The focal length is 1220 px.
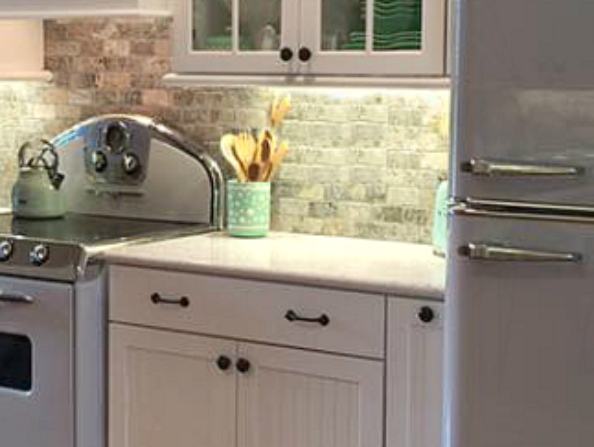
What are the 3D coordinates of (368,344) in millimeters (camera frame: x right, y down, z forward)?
(166, 280, 2883)

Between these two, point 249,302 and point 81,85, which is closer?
point 249,302

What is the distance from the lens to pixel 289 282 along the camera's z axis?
296 centimetres

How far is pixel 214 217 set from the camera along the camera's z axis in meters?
3.70

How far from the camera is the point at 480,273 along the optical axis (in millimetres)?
2388

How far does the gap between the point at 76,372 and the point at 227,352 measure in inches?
17.3

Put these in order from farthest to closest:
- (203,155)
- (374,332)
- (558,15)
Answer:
(203,155)
(374,332)
(558,15)

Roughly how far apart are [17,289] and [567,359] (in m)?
1.60

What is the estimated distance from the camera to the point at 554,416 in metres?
2.34

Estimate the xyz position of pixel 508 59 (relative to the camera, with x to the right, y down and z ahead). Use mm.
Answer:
(399, -310, 2310)

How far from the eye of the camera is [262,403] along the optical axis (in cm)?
305

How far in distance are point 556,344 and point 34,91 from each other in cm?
234

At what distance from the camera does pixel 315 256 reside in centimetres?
317

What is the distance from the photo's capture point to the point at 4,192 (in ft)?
13.9

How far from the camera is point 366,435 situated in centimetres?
291

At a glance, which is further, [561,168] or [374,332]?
[374,332]

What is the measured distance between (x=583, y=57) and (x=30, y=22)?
2.26 m

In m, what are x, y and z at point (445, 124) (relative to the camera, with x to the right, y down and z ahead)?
(0.40, -0.27, 3.27)

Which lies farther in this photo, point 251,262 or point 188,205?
point 188,205

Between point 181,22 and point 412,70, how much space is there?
75 centimetres

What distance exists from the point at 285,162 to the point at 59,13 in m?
0.79

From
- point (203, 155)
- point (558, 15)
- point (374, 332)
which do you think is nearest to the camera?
point (558, 15)

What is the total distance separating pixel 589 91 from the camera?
2.24 m
